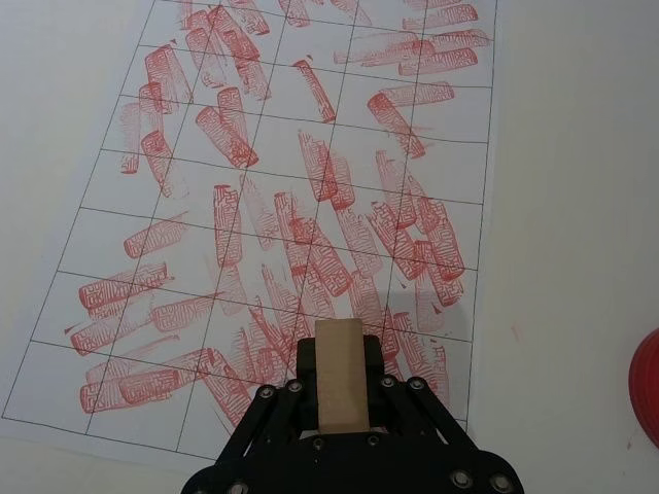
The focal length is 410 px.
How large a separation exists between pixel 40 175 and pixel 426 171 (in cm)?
19.6

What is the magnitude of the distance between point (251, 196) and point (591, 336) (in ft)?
0.561

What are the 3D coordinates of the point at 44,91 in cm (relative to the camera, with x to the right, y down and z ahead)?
(-15.2, -8.4, 21.6)

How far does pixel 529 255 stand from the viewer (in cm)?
19.2

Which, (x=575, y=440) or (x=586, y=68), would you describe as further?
(x=586, y=68)

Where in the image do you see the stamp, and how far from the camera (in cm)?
(340, 376), 14.9 cm

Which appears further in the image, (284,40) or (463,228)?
(284,40)

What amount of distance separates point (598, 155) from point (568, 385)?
11.5 cm

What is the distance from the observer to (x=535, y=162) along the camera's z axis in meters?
0.204

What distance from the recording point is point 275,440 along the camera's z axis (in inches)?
5.13

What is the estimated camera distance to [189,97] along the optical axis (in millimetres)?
214

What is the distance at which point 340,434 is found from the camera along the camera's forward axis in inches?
4.78

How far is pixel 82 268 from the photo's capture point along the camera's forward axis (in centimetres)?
19.3

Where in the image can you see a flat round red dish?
(651, 386)

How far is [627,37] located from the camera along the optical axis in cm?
22.1

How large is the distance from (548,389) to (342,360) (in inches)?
3.81

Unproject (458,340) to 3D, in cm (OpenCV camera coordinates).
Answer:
(5.9, 4.2, 18.2)

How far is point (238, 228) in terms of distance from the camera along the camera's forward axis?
196 mm
